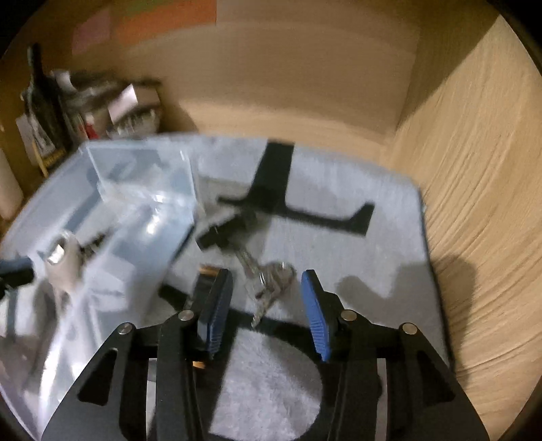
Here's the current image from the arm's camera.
From the spot at pixel column 120, row 266 to the silver keys at column 268, row 282 it is 114mm.
The scene depth at the silver keys at column 268, row 282 is 162mm.
Looking at the grey mat at column 339, row 237 and the spot at pixel column 289, row 380, what sits nearer the lens is the spot at pixel column 289, row 380.
Measured from the camera, the spot at pixel column 120, row 266 is 120mm away.
